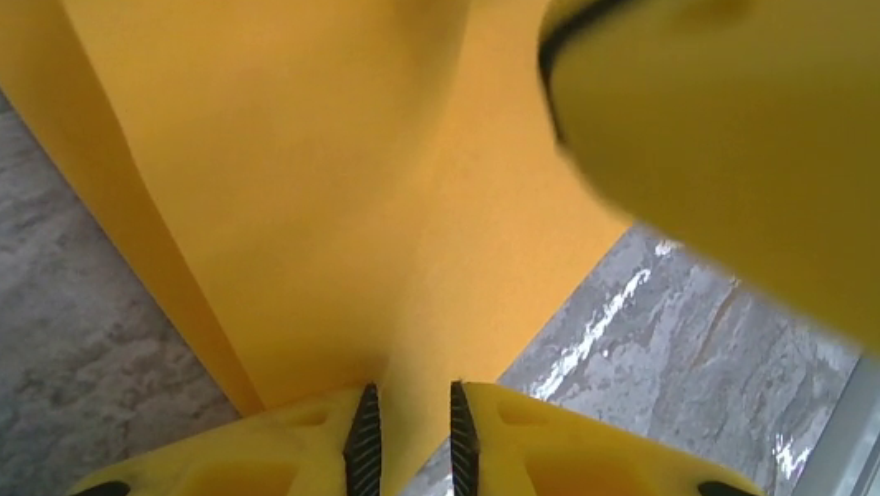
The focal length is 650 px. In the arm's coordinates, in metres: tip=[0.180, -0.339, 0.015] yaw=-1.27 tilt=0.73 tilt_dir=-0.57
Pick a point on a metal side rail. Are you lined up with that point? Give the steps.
Metal side rail: at (859, 491)
Where the gripper would land if lowered straight down: (392, 408)
Error right in the picture ≈ 0.175 m
Error up in the picture ≈ -0.064 m
Picture right, in the arm's axes = (cos(yaw), sin(yaw)) = (cos(-1.27), sin(-1.27)) = (0.296, -0.955)
Picture up, in the arm's axes = (-sin(yaw), cos(yaw)) = (0.955, 0.296)
Move = error right · picture right + error up · picture up = 0.175 · (0.296, -0.955) + (-0.064) · (0.955, 0.296) = (-0.009, -0.186) m
New position = tip + move = (0.180, -0.339) + (-0.009, -0.186) = (0.171, -0.525) m
Distance to move = √((-0.009)² + (-0.186)²) = 0.186 m
Lined up (within 0.02 m)? 0.186 ≥ 0.02, so no
